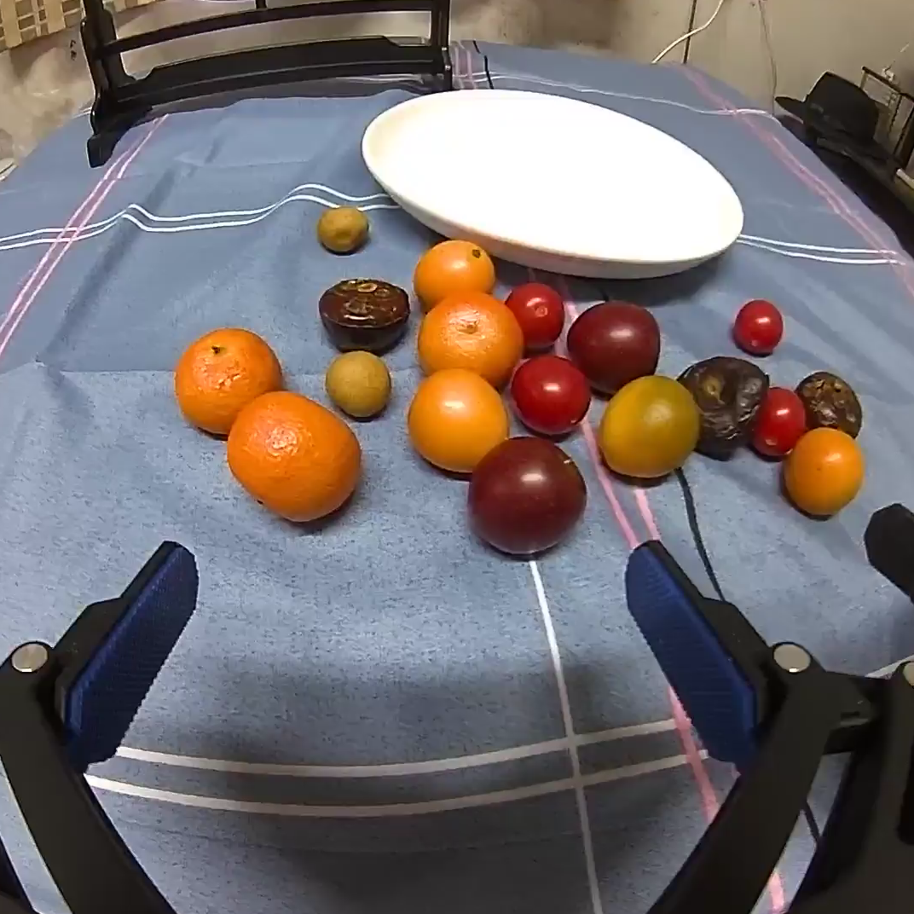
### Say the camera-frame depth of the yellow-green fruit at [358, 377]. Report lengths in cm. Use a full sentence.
Relative to the camera, the yellow-green fruit at [358, 377] sits at a depth of 20.2 cm.

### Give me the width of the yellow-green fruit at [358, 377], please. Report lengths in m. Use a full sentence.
A gripper closing on the yellow-green fruit at [358, 377] needs an opening of about 0.025 m.

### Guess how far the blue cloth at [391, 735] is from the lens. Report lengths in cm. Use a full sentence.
From the viewpoint of this photo, the blue cloth at [391, 735] is 13.5 cm away.

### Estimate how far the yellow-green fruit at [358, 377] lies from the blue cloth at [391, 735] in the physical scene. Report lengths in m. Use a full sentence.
A string stretched from the blue cloth at [391, 735] to the yellow-green fruit at [358, 377] would measure 0.129 m.

